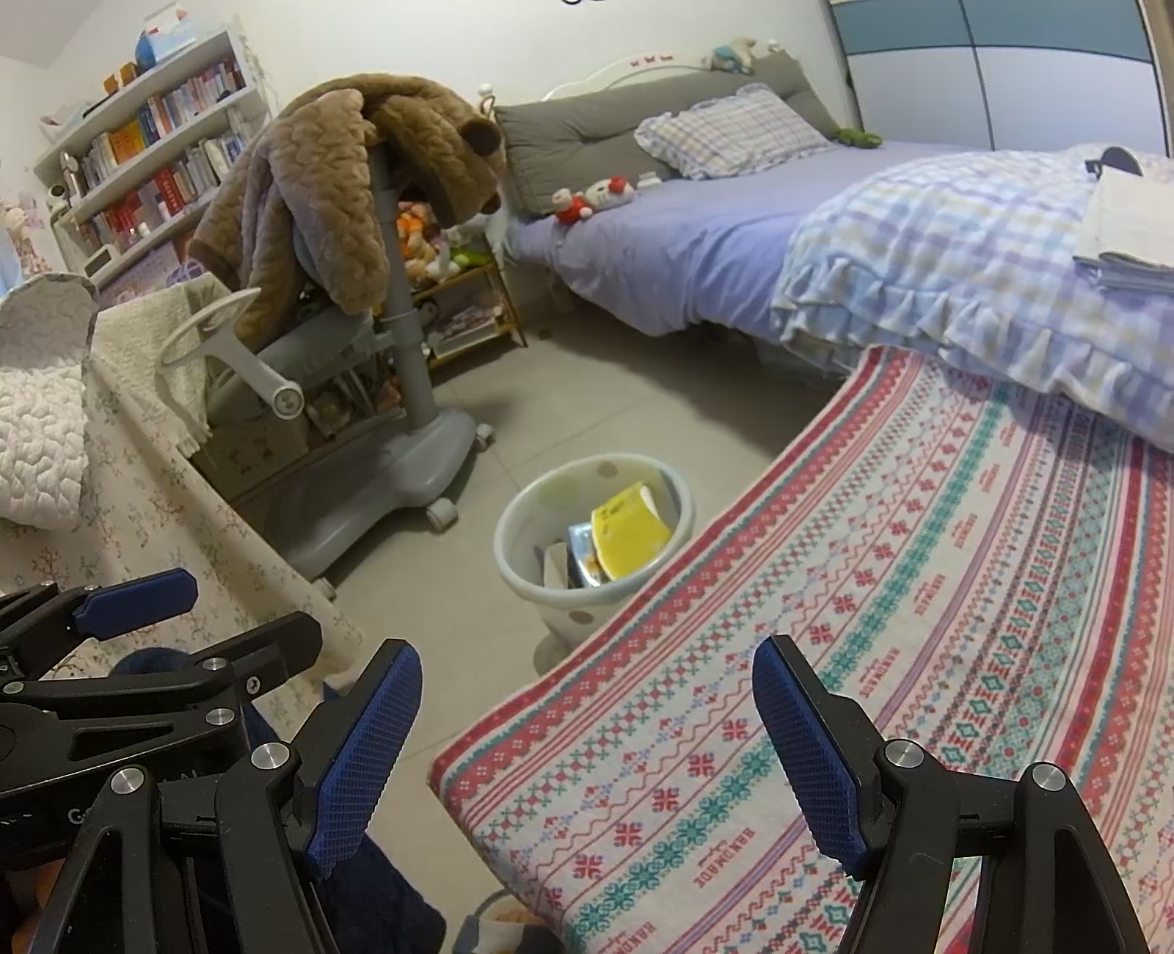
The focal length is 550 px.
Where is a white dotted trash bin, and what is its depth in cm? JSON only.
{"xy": [564, 498], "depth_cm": 60.4}
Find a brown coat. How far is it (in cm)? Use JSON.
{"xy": [303, 173], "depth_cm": 70.8}
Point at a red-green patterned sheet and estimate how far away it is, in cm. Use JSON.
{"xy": [960, 544], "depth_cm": 31.4}
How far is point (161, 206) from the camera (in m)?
1.102
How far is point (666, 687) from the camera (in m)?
0.323
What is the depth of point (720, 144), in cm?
147.1
